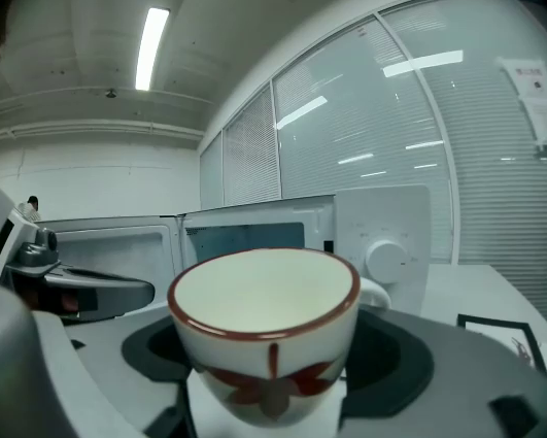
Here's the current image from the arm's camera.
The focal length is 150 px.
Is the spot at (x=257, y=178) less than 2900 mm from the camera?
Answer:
Yes.
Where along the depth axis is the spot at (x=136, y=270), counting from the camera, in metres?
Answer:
~0.245 m.
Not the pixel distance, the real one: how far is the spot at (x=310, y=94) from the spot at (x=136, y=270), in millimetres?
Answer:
~1394 mm.
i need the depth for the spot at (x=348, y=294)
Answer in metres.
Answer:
~0.067 m.
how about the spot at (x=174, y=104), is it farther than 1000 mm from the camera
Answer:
Yes.
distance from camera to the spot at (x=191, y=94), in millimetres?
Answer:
~2171 mm.
